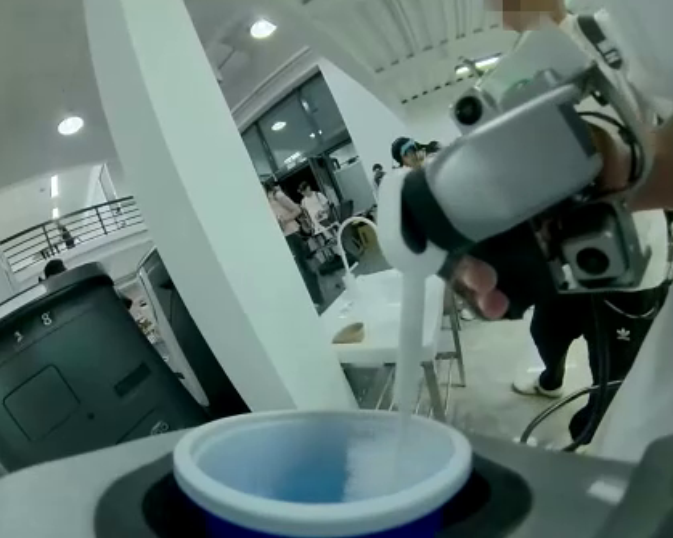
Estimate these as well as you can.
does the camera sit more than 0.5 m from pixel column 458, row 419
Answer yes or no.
Yes
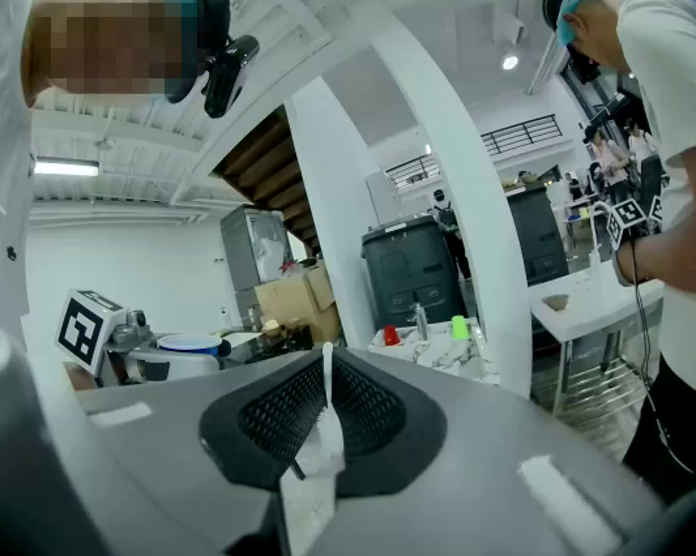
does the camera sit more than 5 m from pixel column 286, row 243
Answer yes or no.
No
